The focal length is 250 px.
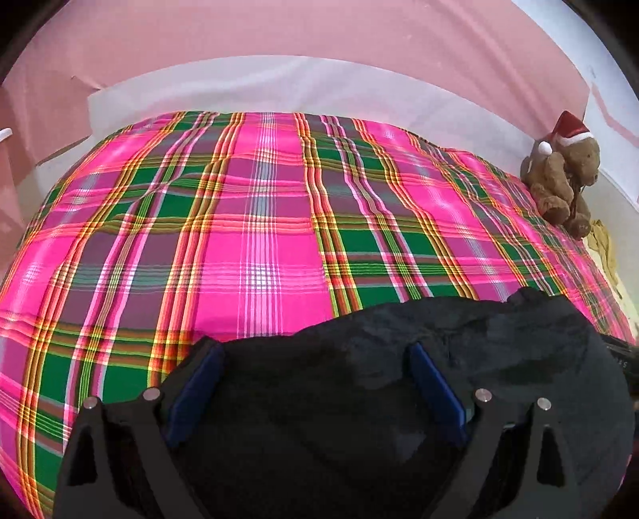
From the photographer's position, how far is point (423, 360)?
0.099 m

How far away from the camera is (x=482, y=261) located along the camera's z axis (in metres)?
0.266

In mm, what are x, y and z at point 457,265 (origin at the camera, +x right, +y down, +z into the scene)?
(163, -10, 250)

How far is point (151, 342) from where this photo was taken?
0.136 m

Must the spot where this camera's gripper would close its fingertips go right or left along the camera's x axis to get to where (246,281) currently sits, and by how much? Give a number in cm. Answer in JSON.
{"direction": "left", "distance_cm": 5.4}

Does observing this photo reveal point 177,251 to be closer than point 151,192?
Yes

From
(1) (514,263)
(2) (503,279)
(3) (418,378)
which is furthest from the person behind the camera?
(1) (514,263)

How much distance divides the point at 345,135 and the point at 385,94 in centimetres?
19.3

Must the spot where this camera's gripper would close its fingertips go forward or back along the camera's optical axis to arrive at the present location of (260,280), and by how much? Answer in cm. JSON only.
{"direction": "forward", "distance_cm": 6.2}

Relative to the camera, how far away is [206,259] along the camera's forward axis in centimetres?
19.4

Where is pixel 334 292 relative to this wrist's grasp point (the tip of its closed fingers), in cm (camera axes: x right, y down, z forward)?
(1.5, -2.0, 6.7)

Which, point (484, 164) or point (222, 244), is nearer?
point (222, 244)

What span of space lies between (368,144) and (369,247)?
28.7cm

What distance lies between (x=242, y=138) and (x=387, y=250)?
0.290 m

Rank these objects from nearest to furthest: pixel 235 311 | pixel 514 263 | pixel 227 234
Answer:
pixel 235 311
pixel 227 234
pixel 514 263

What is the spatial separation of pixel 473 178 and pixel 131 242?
2.127 ft

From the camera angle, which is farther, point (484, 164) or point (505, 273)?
point (484, 164)

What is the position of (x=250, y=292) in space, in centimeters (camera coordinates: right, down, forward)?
(-5.0, 1.4, 18.3)

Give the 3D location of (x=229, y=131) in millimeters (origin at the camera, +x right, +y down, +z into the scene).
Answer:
(-148, -247, 355)

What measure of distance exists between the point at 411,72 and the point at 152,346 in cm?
69.6

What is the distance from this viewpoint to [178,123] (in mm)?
373

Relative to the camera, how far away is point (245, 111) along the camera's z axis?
1.523 ft

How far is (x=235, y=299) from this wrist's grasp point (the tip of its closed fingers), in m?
0.076

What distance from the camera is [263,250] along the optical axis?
0.699 ft

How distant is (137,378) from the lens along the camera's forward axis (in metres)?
0.117

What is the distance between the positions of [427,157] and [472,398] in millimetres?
527

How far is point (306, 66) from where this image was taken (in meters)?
0.402
